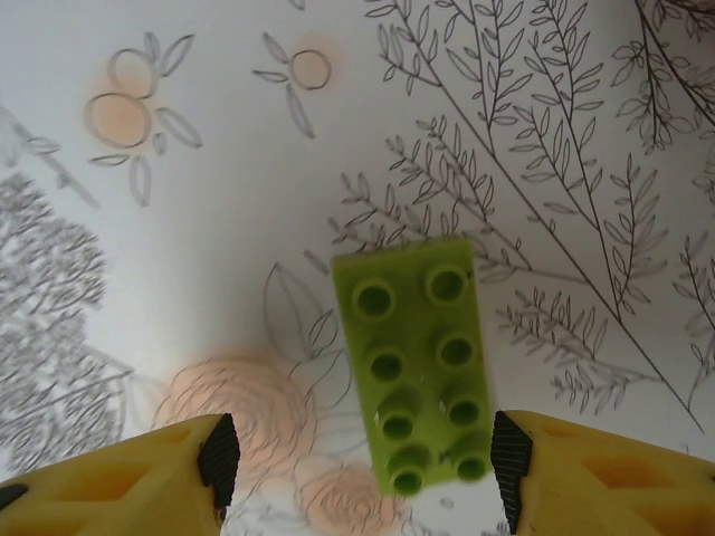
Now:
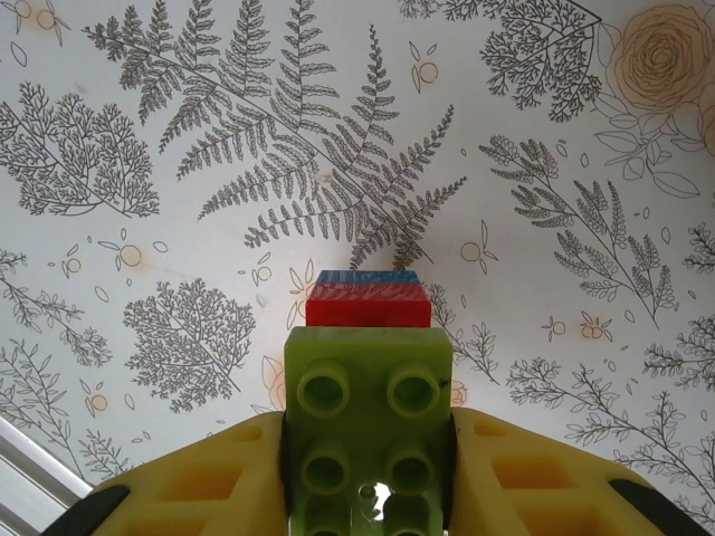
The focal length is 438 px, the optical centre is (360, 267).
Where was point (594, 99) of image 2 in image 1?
hidden
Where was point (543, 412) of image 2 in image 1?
out of view
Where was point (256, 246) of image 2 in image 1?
out of view
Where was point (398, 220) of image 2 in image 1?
out of view
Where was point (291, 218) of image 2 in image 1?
out of view
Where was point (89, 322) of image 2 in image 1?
out of view
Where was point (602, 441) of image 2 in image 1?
out of view
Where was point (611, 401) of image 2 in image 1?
out of view
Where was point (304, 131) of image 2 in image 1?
out of view
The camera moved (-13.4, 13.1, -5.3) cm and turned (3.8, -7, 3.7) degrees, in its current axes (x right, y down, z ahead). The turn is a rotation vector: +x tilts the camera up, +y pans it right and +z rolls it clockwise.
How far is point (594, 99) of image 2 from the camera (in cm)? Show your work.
Match in image 1: hidden, so can't triangulate
Depth ≈ 17.0 cm
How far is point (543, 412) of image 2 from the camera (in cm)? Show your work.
Match in image 1: out of view, so can't triangulate
Depth ≈ 19.7 cm
